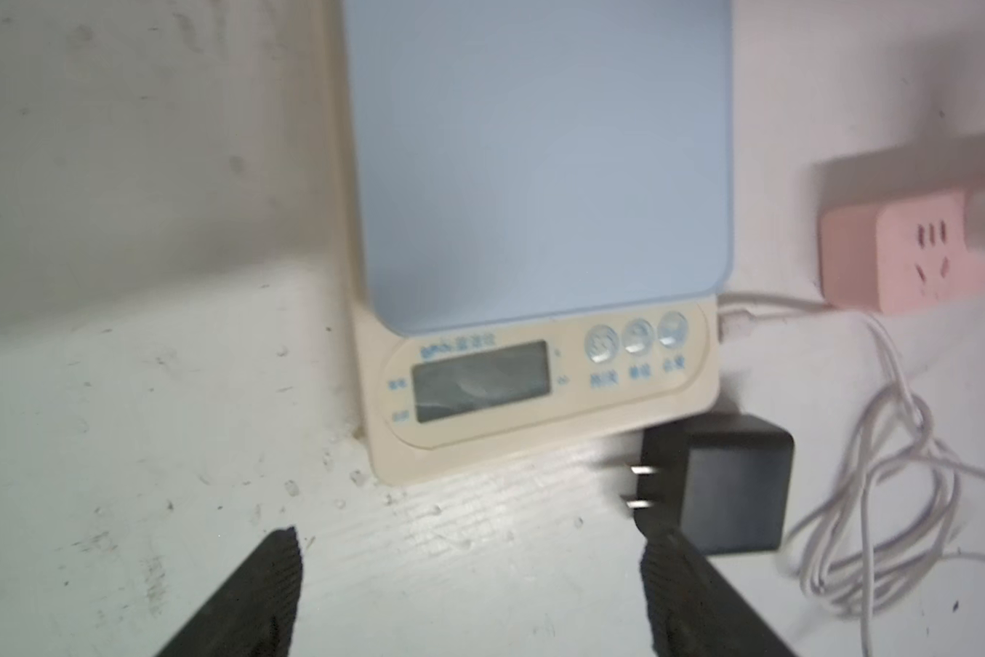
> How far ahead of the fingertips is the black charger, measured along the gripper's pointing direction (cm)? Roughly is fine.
7 centimetres.
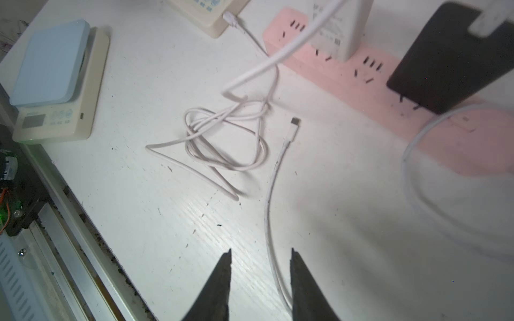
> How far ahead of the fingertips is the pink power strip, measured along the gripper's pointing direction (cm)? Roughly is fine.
6 centimetres.
